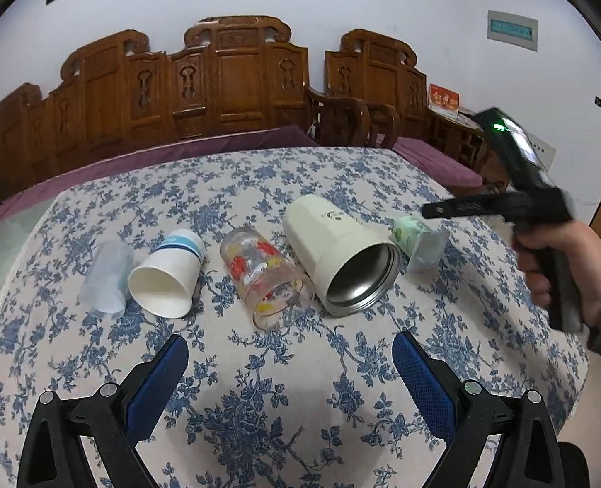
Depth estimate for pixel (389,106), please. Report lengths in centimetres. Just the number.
77
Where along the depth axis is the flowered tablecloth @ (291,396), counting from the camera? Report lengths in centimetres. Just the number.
19
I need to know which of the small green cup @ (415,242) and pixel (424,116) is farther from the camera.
pixel (424,116)
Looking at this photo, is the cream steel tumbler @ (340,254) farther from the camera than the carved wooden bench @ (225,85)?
no
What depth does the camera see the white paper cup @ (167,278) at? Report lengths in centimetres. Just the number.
21
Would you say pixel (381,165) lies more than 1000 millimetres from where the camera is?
no
